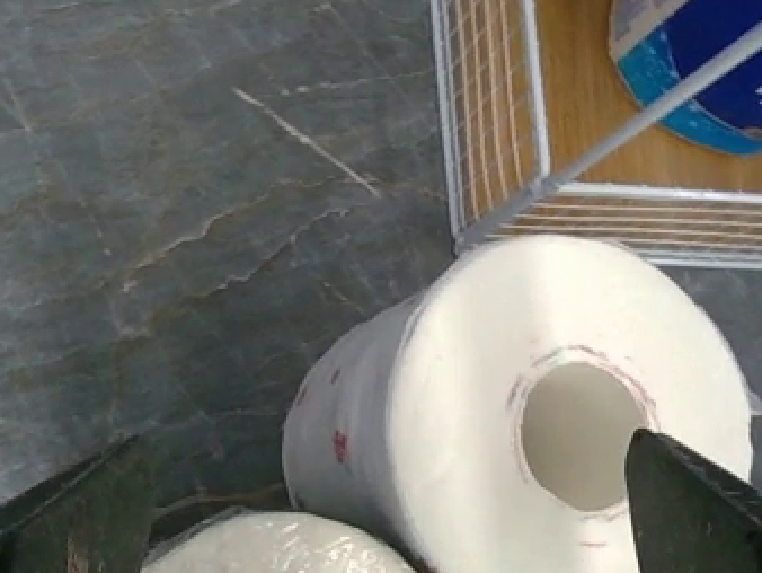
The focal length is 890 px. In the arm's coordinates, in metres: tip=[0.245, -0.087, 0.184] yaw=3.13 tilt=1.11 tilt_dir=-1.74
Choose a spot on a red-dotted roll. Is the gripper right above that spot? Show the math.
Red-dotted roll: pixel (533, 422)
Spot straight below the gripper: (239, 497)
Error right in the picture ~ 0.059 m
Error up in the picture ~ 0.016 m
Picture right, in the arm's axes = (cos(yaw), sin(yaw)) = (cos(3.13), sin(3.13)) = (-1.000, 0.012)
Picture up, in the arm's axes = (-sin(yaw), cos(yaw)) = (-0.012, -1.000)
Move = error right * picture right + error up * picture up = 0.059 * (-1.000, 0.012) + 0.016 * (-0.012, -1.000) = (-0.059, -0.015) m
Goal = tip + move = (0.245, -0.087) + (-0.059, -0.015) = (0.186, -0.102) m
Distance to move = sqrt((-0.059)**2 + (-0.015)**2) = 0.061 m
Lined up (within 0.02 m)? 0.061 >= 0.02, so no
